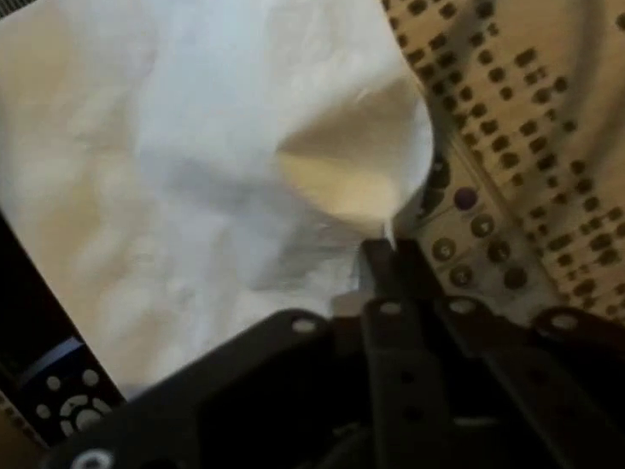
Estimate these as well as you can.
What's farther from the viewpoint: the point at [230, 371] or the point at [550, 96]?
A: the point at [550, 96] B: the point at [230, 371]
A
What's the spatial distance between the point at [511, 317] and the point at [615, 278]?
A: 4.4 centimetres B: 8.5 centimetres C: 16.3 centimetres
A
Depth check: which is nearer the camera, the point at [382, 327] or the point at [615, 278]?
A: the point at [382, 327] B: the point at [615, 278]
A
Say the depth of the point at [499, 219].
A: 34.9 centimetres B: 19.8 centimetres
B
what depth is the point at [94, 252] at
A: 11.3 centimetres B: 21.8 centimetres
B
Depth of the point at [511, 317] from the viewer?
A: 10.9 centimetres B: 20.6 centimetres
B
